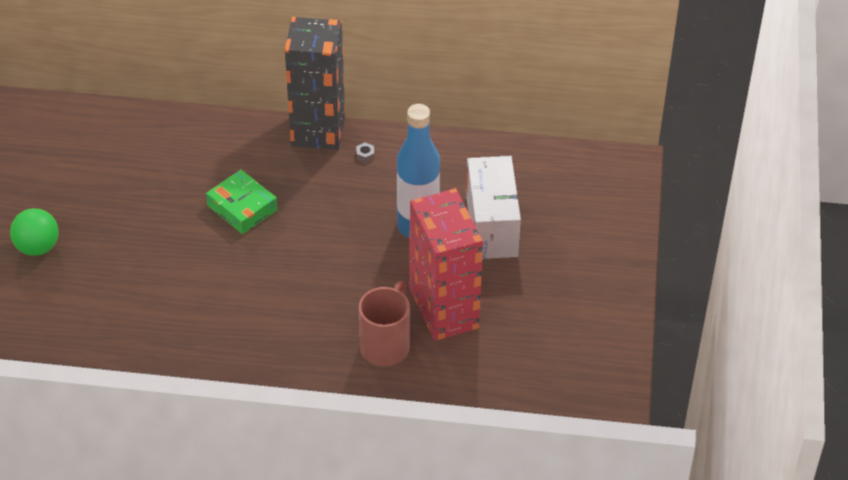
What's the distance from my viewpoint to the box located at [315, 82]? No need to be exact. 2.7 m.
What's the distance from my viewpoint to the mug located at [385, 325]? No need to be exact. 2.5 m.
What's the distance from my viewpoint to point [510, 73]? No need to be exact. 3.2 m.
